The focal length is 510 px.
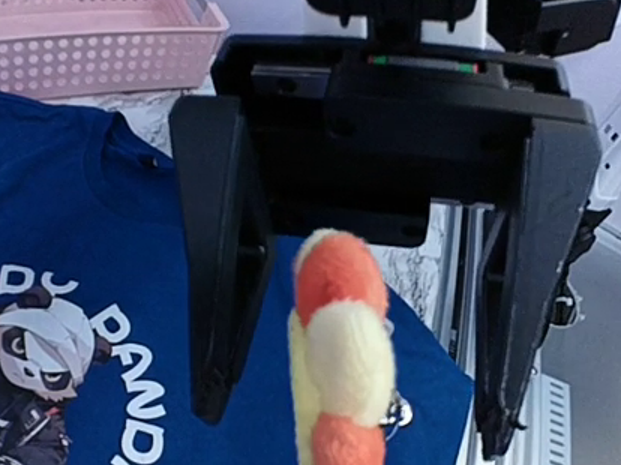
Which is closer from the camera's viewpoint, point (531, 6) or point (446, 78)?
point (446, 78)

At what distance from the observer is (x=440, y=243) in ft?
1.71

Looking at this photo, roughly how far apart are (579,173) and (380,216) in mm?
67

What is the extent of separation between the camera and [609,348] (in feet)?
1.72

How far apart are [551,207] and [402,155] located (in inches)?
1.72

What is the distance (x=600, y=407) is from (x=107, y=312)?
0.48 metres

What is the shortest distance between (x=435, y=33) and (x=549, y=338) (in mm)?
461

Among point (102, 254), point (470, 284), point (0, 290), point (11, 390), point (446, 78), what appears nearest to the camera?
point (446, 78)

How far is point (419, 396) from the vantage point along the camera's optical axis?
0.39 meters

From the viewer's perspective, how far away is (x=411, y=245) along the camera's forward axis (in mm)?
168

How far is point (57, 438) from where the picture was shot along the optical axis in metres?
0.28

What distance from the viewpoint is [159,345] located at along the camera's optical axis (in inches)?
13.70

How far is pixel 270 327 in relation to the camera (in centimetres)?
38.4

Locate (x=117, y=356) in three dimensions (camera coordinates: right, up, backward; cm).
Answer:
(-13.4, -8.5, -33.1)

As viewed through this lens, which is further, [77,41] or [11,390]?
[77,41]

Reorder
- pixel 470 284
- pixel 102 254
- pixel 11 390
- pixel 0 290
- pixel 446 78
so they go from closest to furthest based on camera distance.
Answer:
1. pixel 446 78
2. pixel 11 390
3. pixel 0 290
4. pixel 102 254
5. pixel 470 284

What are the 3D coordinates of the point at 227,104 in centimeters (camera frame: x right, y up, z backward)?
(-2.1, 3.2, -12.4)

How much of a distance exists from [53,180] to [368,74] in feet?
1.20

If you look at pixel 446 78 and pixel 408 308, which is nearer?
pixel 446 78

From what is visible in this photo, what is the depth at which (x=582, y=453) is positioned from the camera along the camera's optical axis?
415 mm

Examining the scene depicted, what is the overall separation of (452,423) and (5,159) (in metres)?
0.45

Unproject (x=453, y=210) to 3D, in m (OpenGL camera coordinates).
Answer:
(0.164, 0.025, -0.572)

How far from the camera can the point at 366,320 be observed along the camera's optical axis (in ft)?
0.23
